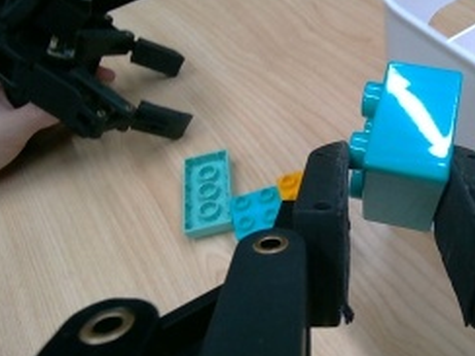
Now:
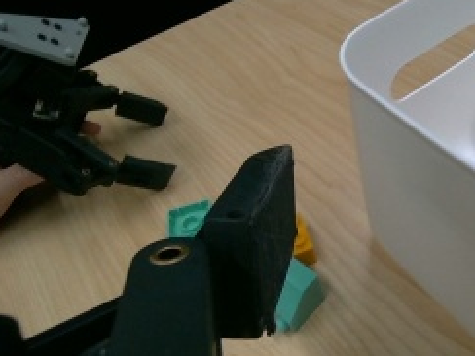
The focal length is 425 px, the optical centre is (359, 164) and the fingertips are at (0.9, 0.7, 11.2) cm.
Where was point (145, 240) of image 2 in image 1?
[160, 188]
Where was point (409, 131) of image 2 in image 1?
[465, 65]
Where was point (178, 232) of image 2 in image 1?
[194, 181]
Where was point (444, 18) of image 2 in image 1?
out of view
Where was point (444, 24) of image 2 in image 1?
out of view
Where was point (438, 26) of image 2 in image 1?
out of view
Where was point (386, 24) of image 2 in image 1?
out of view
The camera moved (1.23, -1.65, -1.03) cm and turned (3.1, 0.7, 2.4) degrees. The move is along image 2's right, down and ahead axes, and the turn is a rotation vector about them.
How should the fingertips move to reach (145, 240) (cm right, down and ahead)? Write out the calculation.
Same point in image 1: (160, 188)
Lens distortion: small
With the camera's turn undone = (160, 188) rotated by (-3.1, -0.7, -2.4) degrees = (154, 220)
Shift in y = 220 - 240 = -20 px
Pixels from centre = 220 - 164 = 56 px
Depth = (focal length * move down - pixels from centre * move ahead) / shift = (425 * (-1.65) - 56 * (-1.03)) / (-20) = (-701.25 - (-57.68)) / (-20) = -643.57 / (-20) = 32.2 cm
Right of the camera = (x - centre x) * depth / focal length = (145 - 359) * 32.2 / 425 = -16.2 cm
Down from the camera = (y - centre y) * depth / focal length = (240 - 164) * 32.2 / 425 = 5.8 cm
From the fingertips = (right, down, depth) - fingertips = (-16.2, 5.8, 32.2) - (0.9, 0.7, 11.2) = (-17.1, 5.1, 21.0) cm
Would the fingertips close on that exact spot? no
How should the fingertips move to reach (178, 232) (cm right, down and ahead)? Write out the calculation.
Same point in image 1: (194, 181)
Lens distortion: small
With the camera's turn undone = (194, 181) rotated by (-3.1, -0.7, -2.4) degrees = (189, 211)
Shift in y = 211 - 232 = -21 px
Pixels from centre = 211 - 164 = 47 px
Depth = (focal length * move down - pixels from centre * move ahead) / shift = (425 * (-1.65) - 47 * (-1.03)) / (-21) = (-701.25 - (-48.41)) / (-21) = -652.84 / (-21) = 31.1 cm
Right of the camera = (x - centre x) * depth / focal length = (178 - 359) * 31.1 / 425 = -13.2 cm
Down from the camera = (y - centre y) * depth / focal length = (232 - 164) * 31.1 / 425 = 5.0 cm
From the fingertips = (right, down, depth) - fingertips = (-13.2, 5.0, 31.1) - (0.9, 0.7, 11.2) = (-14.1, 4.3, 19.9) cm
Would the fingertips close on that exact spot? no
